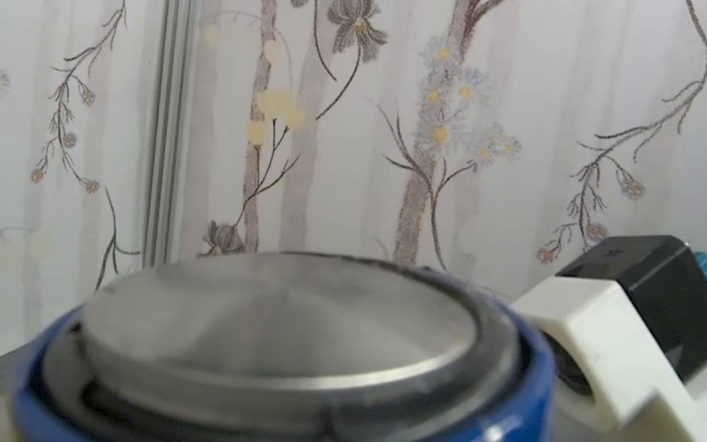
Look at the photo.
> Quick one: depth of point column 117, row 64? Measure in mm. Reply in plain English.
In this image, the depth of point column 117, row 64 is roughly 779 mm.
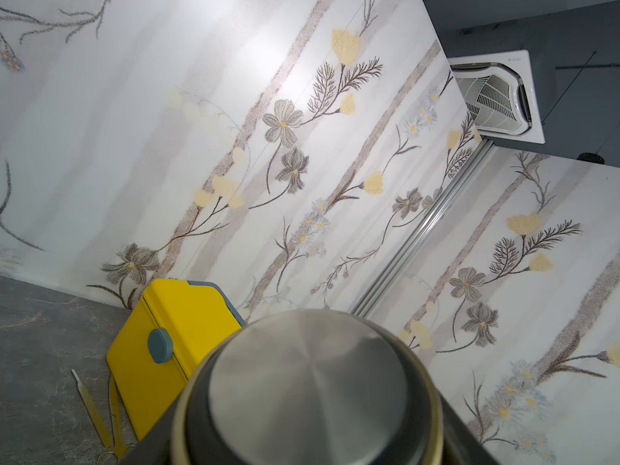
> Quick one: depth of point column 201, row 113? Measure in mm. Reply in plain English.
In this image, the depth of point column 201, row 113 is roughly 510 mm.
